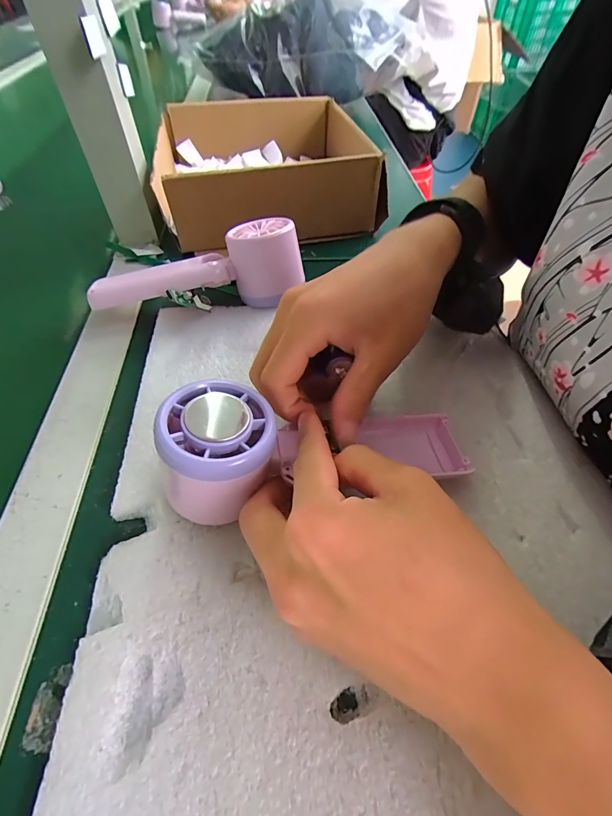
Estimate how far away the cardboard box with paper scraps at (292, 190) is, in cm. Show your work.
Opposite edges: (150, 183), (386, 170)
Actual size: about 26.3 cm
Apparent size = sqrt((386 - 150)^2 + (183 - 170)^2) = 236 px
Focal length: about 390 px
Distance from the camera = focal length * actual size / apparent size = 390 * 26.3 / 236 = 43.5 cm
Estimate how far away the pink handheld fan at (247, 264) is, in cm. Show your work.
Opposite edges: (87, 297), (300, 257)
Actual size: about 17.3 cm
Apparent size = sqrt((300 - 87)^2 + (297 - 257)^2) = 217 px
Distance from the camera = focal length * actual size / apparent size = 390 * 17.3 / 217 = 31.1 cm
